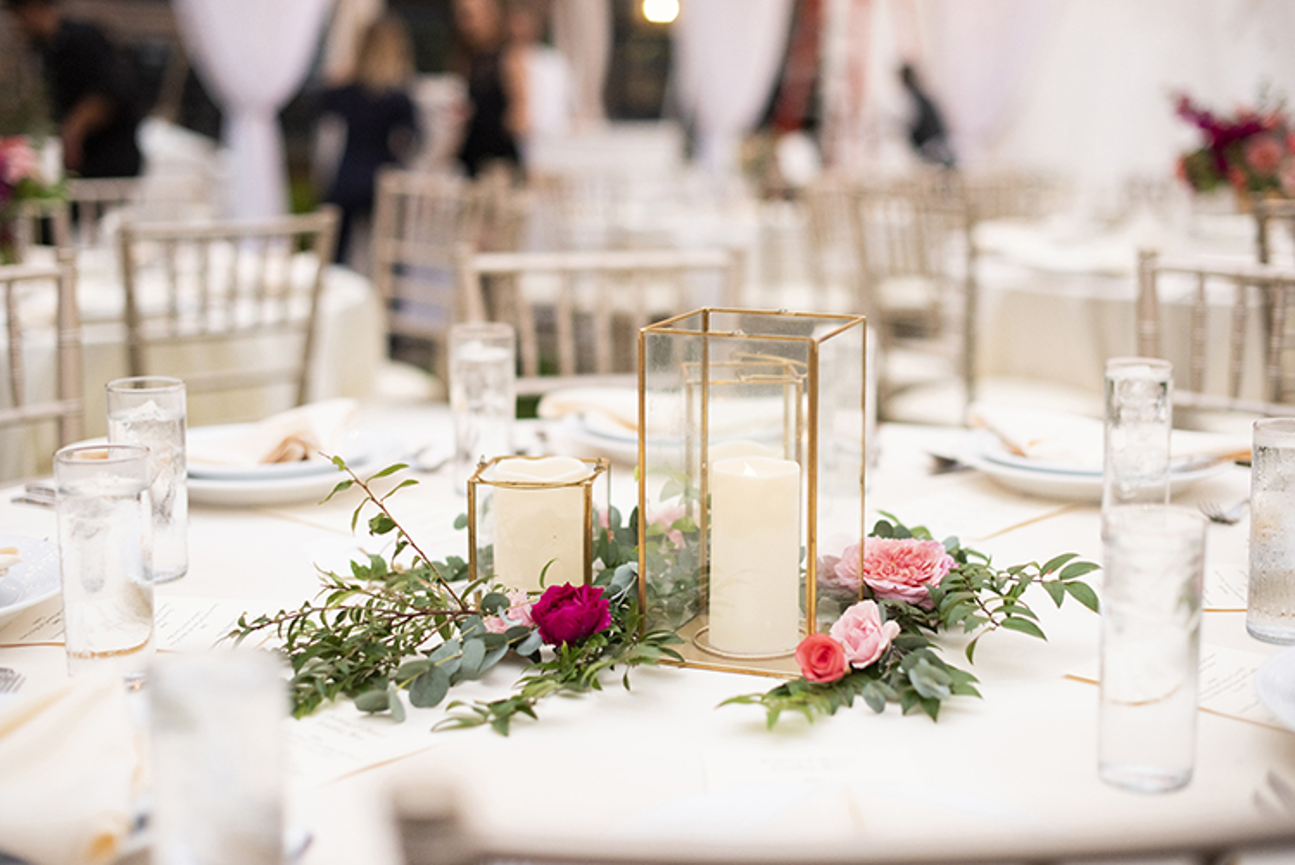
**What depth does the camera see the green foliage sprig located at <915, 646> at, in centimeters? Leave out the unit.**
110.5

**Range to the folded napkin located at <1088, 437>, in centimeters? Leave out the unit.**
160.1

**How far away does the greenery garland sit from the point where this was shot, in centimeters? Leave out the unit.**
113.2

